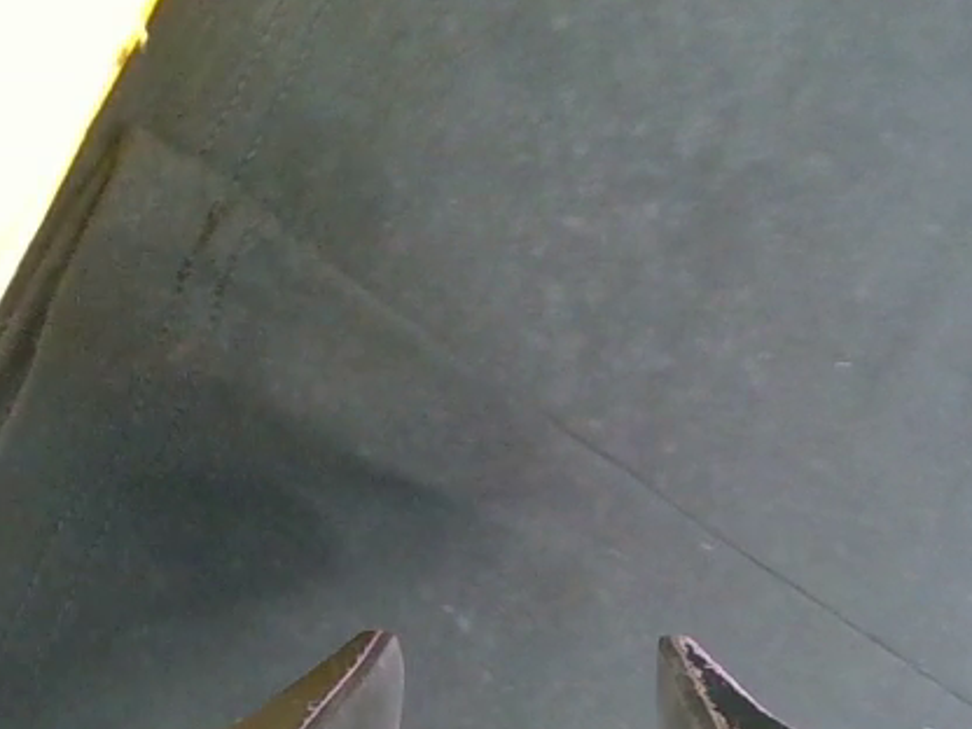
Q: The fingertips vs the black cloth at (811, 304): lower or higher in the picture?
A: Lower
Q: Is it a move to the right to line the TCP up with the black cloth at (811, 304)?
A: Yes
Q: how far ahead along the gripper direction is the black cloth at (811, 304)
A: 84mm
